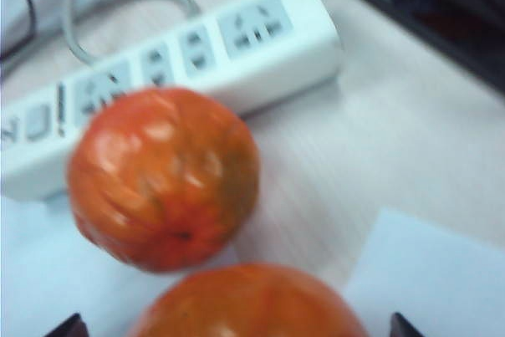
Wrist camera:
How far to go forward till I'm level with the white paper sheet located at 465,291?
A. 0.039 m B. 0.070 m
A
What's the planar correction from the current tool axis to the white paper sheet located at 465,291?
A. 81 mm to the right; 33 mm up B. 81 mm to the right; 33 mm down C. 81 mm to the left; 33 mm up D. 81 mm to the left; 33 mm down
B
